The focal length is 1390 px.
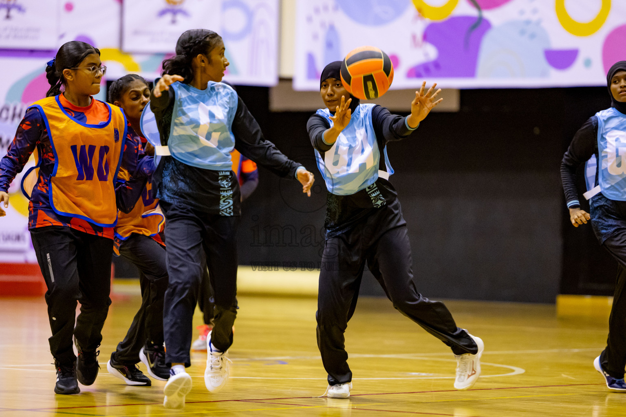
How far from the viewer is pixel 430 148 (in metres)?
22.3

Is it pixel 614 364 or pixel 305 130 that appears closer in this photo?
pixel 614 364

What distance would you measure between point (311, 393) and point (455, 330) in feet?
3.00

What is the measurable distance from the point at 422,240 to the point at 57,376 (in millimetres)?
15225

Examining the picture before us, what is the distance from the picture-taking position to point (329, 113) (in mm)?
8117

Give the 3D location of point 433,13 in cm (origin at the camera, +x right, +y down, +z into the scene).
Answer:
(158, -256, 1830)

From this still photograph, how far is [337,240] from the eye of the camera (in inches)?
313

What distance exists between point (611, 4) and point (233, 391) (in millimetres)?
10568

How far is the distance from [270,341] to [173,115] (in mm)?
6023

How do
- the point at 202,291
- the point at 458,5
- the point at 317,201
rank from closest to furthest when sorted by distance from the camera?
1. the point at 202,291
2. the point at 458,5
3. the point at 317,201

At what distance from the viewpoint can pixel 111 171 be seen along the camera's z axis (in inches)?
313

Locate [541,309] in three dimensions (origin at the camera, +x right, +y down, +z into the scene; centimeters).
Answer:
(337, 149, 2050)

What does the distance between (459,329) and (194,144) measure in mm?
1940

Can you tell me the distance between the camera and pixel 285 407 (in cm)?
718

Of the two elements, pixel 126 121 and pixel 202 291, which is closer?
pixel 126 121

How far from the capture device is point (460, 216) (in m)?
22.2

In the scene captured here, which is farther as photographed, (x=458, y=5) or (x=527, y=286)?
(x=527, y=286)

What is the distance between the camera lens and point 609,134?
902 cm

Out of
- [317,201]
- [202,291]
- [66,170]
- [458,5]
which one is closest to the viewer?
[66,170]

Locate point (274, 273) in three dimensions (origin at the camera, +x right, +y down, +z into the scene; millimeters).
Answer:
(-627, 1051, 22641)

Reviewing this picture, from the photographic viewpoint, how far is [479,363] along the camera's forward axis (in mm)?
7988

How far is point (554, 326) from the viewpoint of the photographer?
54.5 ft

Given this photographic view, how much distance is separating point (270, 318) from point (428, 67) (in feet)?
13.4
